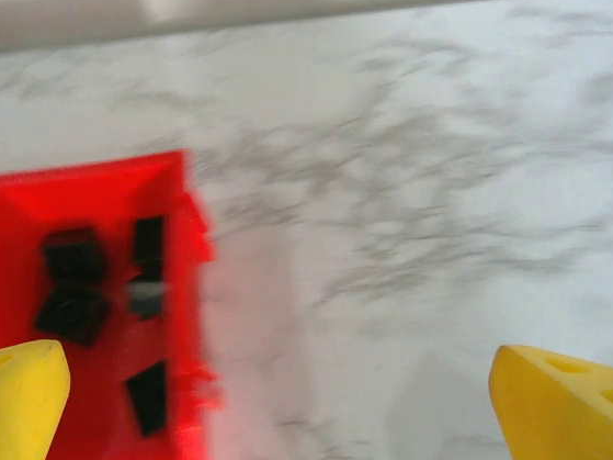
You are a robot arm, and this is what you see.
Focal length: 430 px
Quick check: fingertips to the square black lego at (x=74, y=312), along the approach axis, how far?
135 mm
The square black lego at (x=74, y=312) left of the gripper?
yes
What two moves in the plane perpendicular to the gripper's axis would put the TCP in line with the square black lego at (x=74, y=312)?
left by 124 mm, then down by 97 mm
